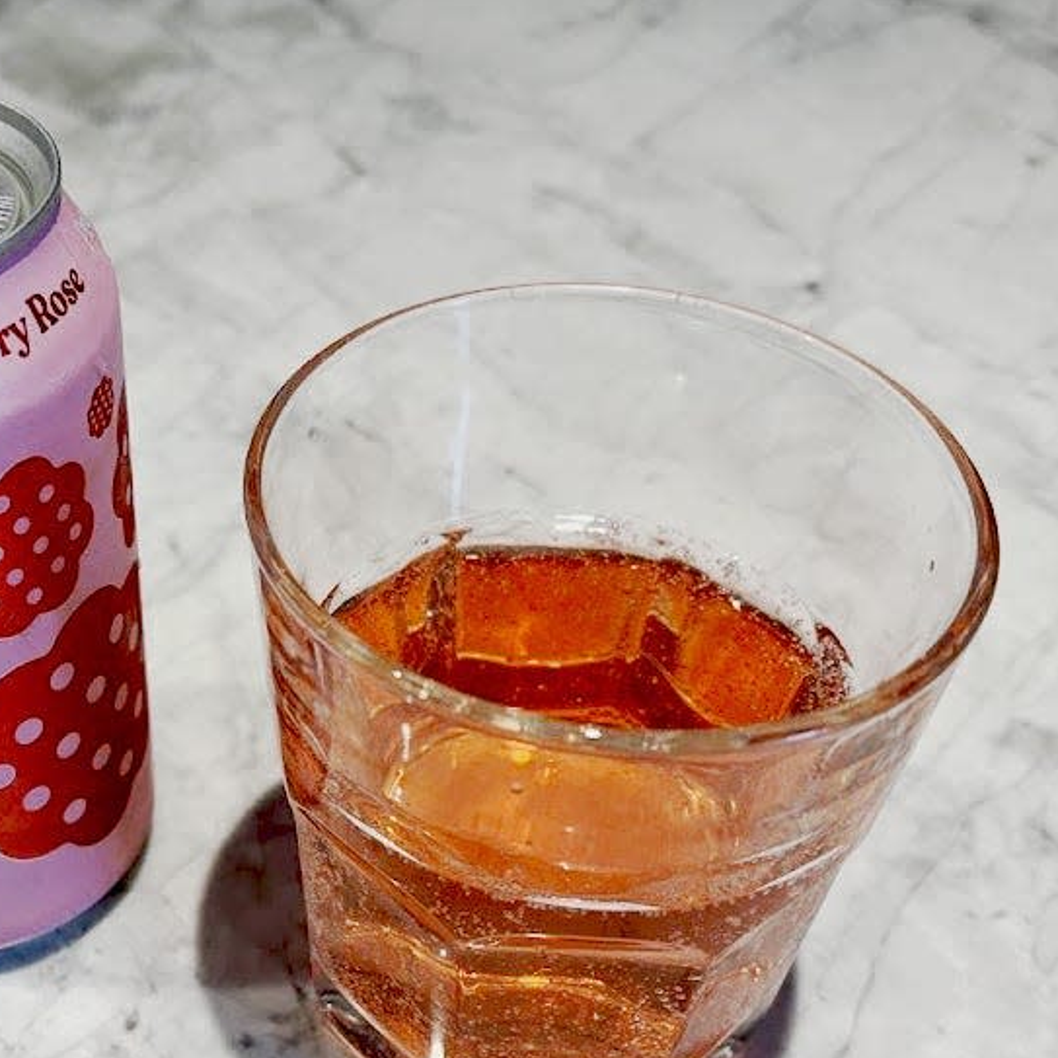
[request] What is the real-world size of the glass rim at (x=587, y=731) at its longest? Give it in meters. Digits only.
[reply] 0.088
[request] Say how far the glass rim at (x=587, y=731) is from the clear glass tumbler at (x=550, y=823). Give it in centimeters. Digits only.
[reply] 2.9
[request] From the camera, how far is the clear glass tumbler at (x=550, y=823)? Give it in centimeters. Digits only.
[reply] 32.3
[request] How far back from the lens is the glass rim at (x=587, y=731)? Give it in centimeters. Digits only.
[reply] 29.6
